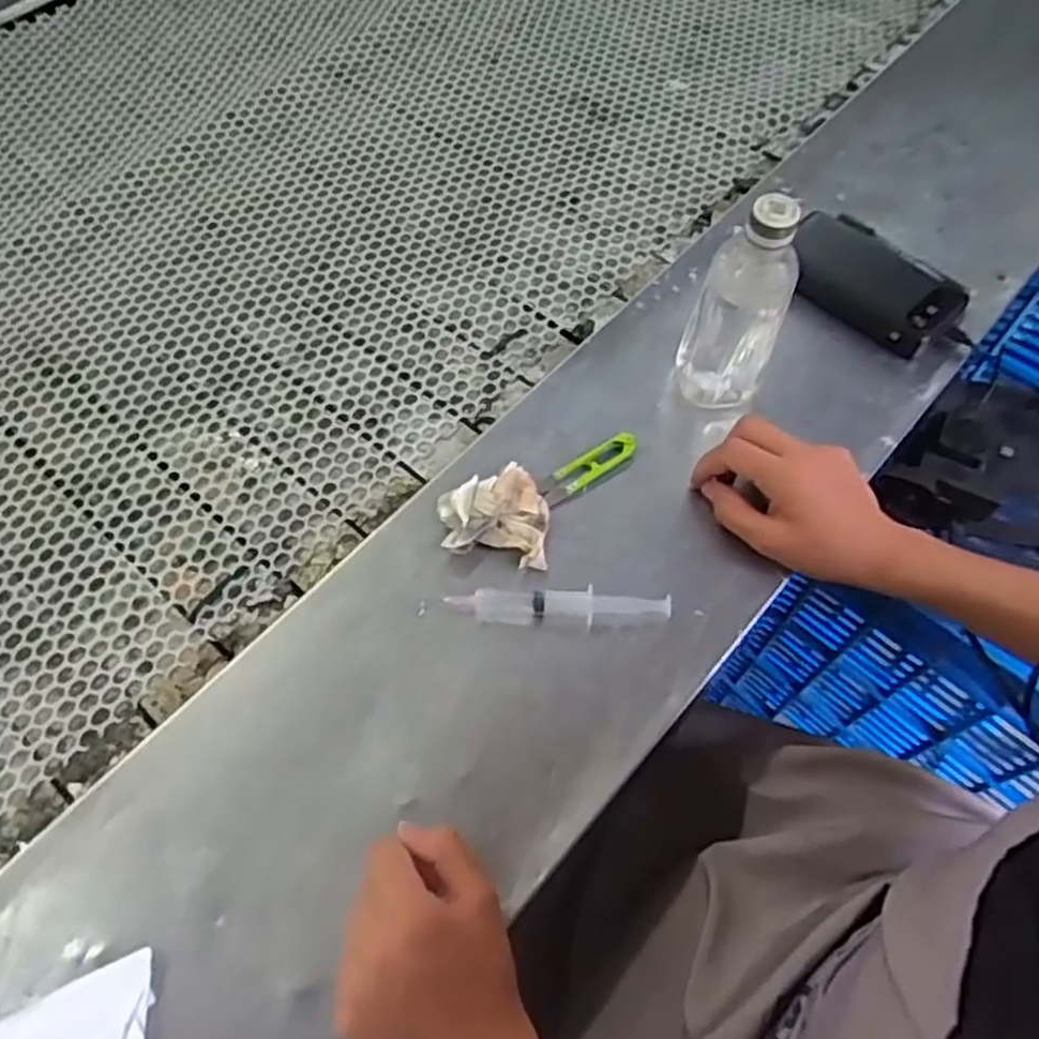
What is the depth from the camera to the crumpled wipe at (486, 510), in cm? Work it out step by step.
Opposite edges: (437, 512), (550, 512)
Real size across the view: about 8.1 cm
Size in the image = 550 - 437 = 113 px
Focal length: about 800 px
Depth = focal length * real size / size in the image = 800 * 8.1 / 113 = 57.3 cm
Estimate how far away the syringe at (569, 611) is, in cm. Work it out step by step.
Opposite edges: (441, 605), (671, 605)
Real size across the view: about 15.9 cm
Size in the image = 671 - 441 = 230 px
Depth = focal length * real size / size in the image = 800 * 15.9 / 230 = 55.3 cm
